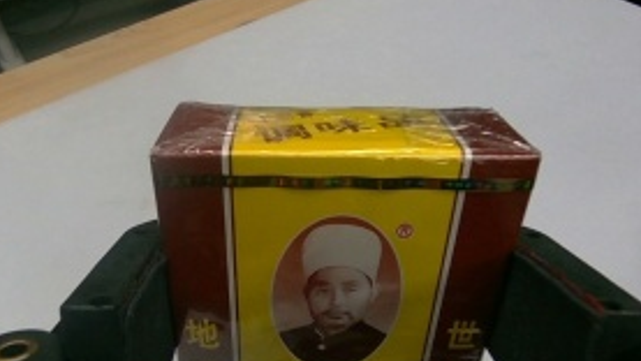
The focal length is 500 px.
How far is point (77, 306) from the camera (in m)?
0.07
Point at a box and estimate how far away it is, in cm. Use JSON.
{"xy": [339, 211], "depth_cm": 7.9}
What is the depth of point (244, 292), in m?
0.09
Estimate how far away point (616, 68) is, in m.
0.35
